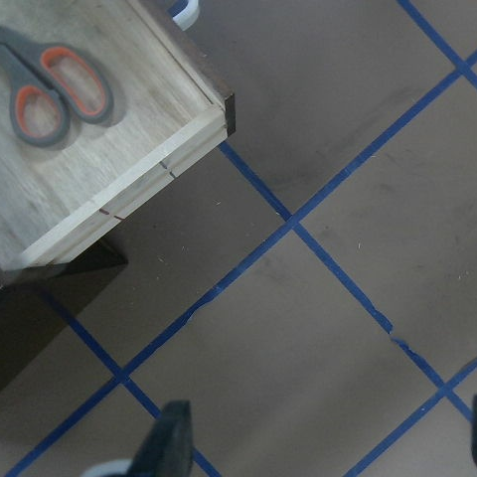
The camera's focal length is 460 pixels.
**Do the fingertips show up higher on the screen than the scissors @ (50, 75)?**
No.

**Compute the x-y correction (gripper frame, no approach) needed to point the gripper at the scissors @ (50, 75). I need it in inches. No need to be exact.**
Move 8 inches to the left and 6 inches up.

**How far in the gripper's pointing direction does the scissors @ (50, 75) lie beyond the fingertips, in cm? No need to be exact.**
Around 21 centimetres forward.

